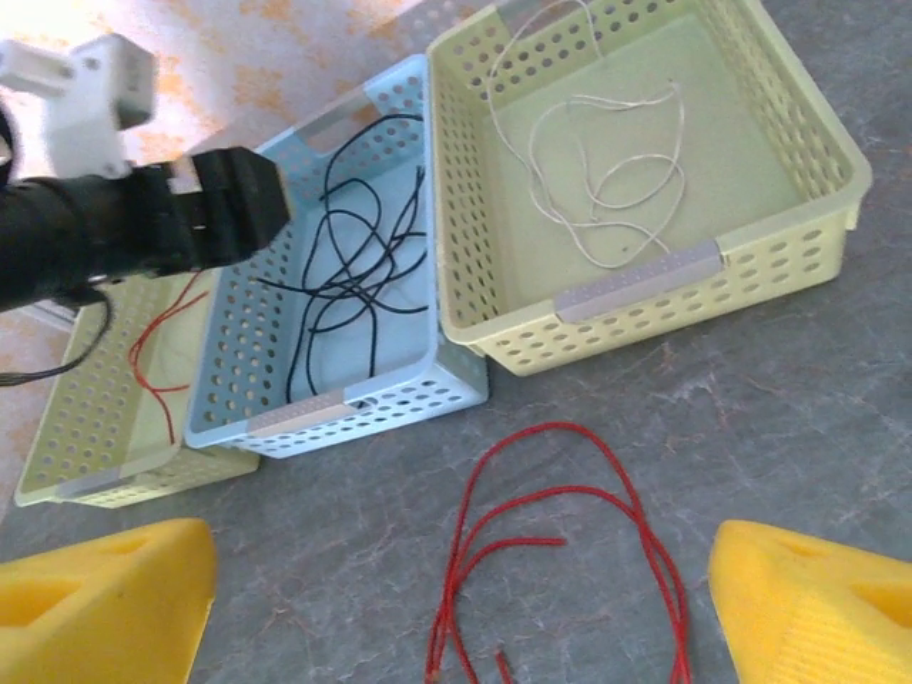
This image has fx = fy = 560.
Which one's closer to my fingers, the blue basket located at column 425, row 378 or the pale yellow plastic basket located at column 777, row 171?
blue basket
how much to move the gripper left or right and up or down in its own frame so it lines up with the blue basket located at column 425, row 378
left: 2.1 cm, then down: 8.9 cm
